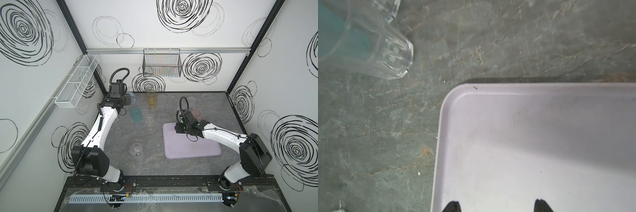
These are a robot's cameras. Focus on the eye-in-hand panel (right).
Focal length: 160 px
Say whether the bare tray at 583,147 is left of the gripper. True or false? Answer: False
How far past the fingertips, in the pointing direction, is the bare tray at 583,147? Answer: Approximately 0.070 metres
